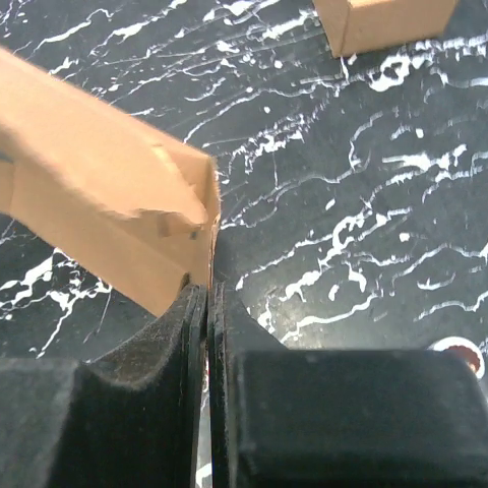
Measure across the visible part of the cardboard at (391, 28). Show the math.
Real span: about 10.1 cm
Opposite edges: (324, 28), (444, 28)
Span in pixels = 444 - 324 = 120 px
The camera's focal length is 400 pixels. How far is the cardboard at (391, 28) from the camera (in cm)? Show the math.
Depth = focal length * real span / span in pixels = 400 * 10.1 / 120 = 33.7 cm
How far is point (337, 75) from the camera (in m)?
0.346
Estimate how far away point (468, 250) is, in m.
0.287
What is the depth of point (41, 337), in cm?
30.8
